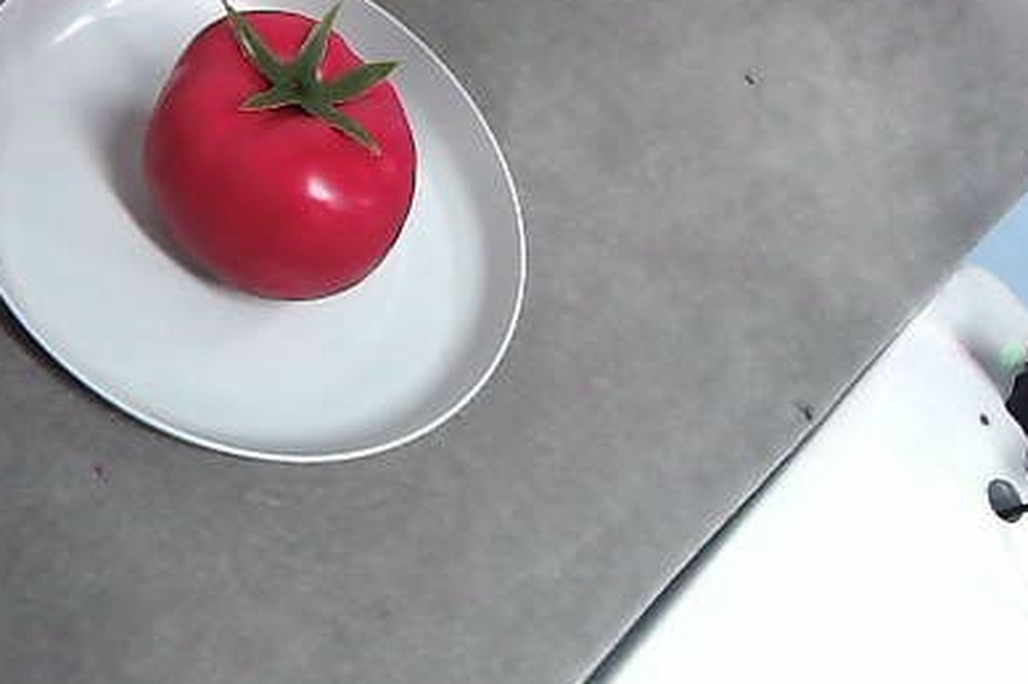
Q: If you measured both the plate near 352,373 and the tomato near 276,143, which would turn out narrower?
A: The tomato
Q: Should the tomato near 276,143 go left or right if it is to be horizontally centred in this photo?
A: Right
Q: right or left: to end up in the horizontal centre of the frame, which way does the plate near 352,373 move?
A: Right
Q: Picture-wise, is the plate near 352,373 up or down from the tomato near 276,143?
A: Down
